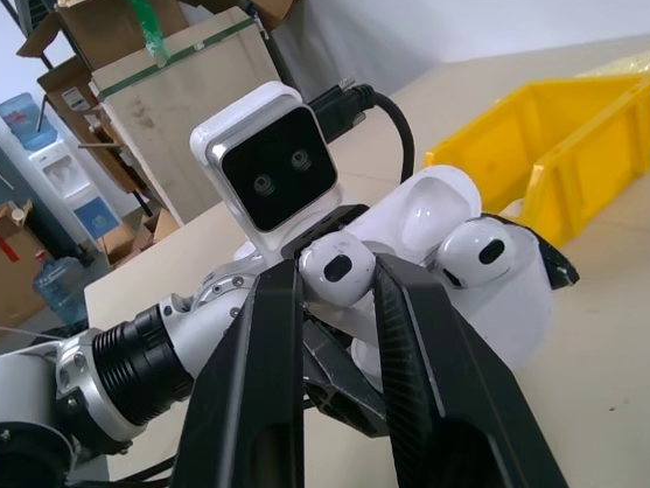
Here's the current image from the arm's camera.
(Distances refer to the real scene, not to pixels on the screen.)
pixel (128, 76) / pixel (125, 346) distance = 1.05 m
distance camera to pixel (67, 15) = 1.11 m
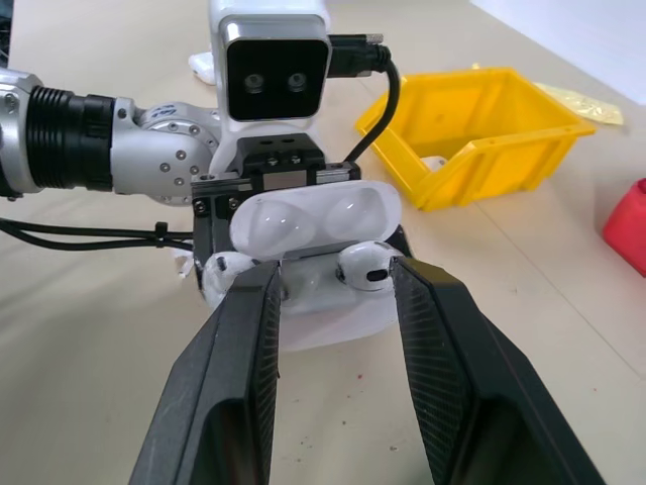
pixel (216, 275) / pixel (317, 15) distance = 0.11 m
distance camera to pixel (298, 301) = 0.13 m
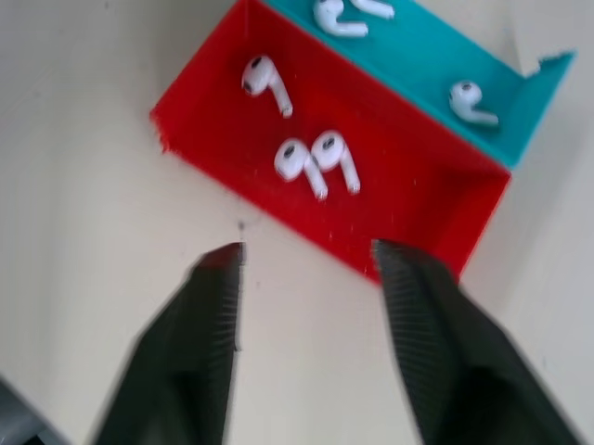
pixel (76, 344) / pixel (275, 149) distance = 0.15 m
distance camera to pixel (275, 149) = 0.21 m
